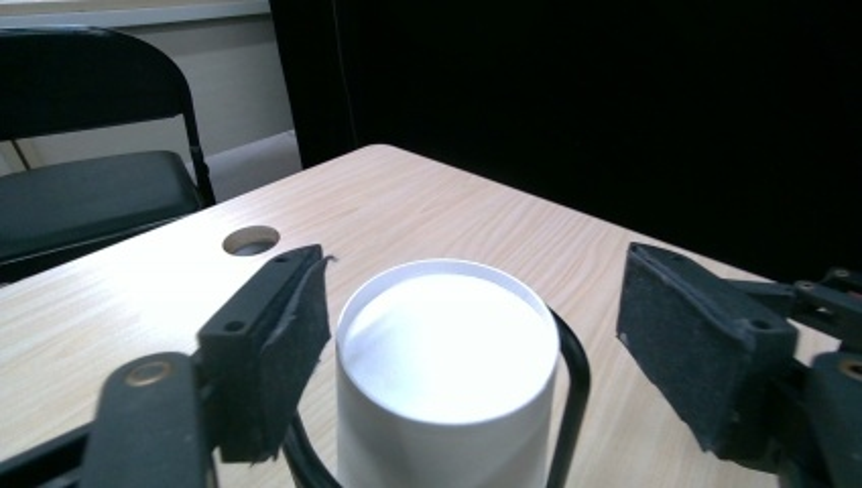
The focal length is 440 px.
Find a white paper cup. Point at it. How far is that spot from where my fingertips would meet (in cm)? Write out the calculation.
Where the fingertips would meet: at (471, 269), depth: about 11.2 cm
White paper cup: at (448, 340), depth: about 11.6 cm
Ahead = object depth - fingertip depth = 11.6 - 11.2 = 0.4 cm
Right of the fingertips: about -0.6 cm
Down from the fingertips: about 1.9 cm
Total distance = sqrt(ahead^2 + right^2 + down^2) = sqrt(0.4^2 + (-0.6)^2 + 1.9^2) = 2.0 cm
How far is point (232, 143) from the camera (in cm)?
153.6
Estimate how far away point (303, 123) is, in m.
1.378
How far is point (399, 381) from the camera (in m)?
0.104
